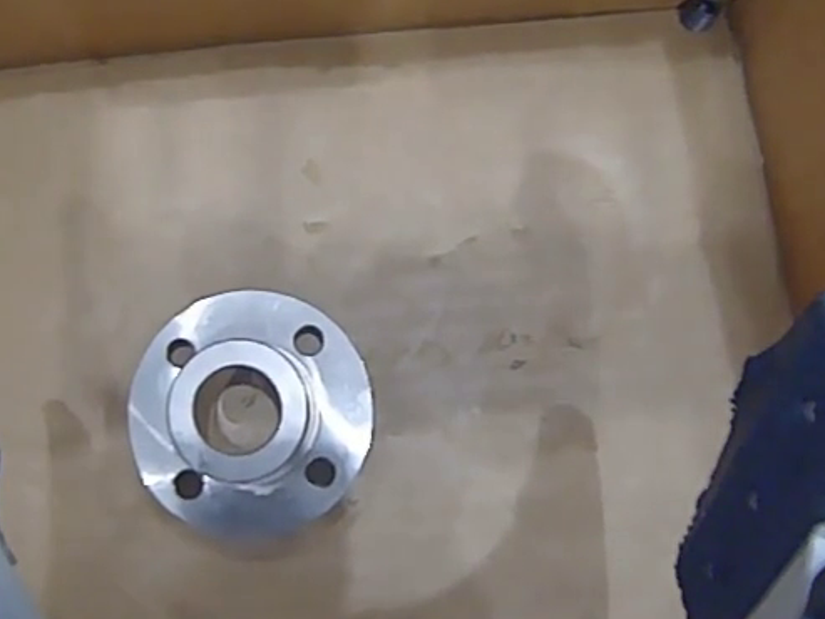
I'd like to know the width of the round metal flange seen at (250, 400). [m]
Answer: 0.056 m
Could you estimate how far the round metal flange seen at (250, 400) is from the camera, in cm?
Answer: 19.0 cm
